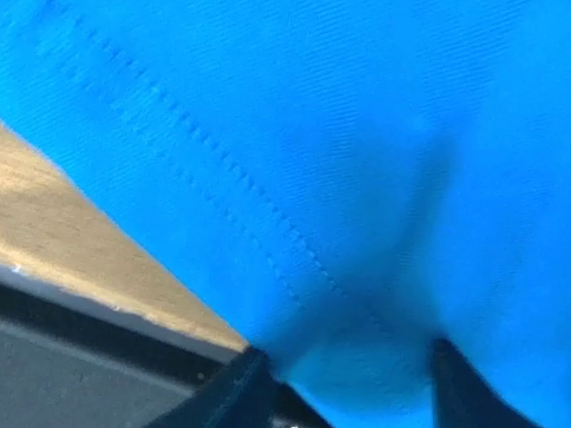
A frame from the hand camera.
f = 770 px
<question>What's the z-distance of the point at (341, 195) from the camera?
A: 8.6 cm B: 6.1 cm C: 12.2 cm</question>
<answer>C</answer>
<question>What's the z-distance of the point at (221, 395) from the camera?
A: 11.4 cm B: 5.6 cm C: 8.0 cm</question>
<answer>A</answer>
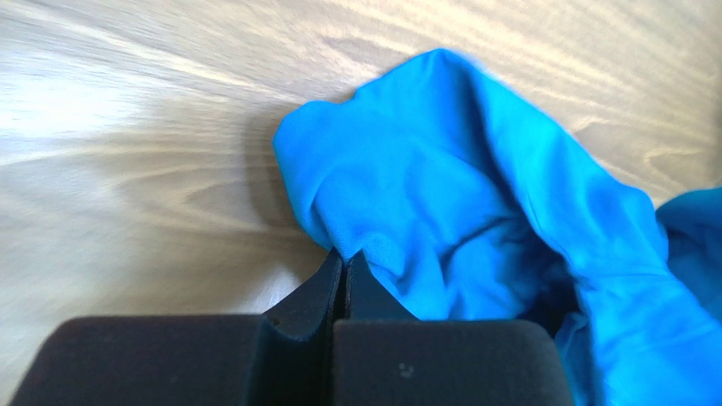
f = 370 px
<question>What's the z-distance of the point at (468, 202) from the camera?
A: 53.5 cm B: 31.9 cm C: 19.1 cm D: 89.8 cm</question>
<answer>C</answer>
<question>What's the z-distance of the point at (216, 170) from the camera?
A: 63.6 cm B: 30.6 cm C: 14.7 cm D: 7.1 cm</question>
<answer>C</answer>
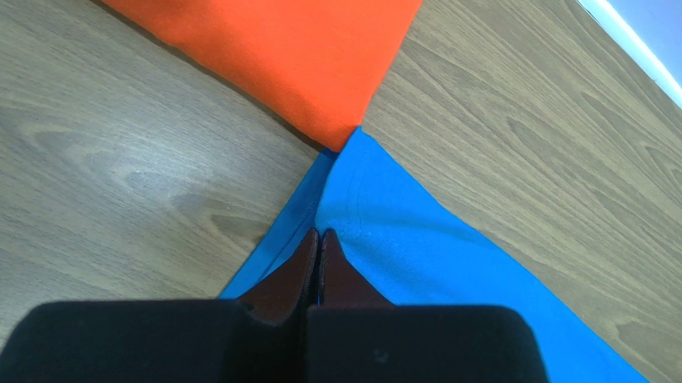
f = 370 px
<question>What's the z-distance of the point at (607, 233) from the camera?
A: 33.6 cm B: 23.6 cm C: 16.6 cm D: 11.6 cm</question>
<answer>A</answer>
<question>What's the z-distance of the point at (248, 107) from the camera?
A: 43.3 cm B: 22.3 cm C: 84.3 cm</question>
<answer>B</answer>
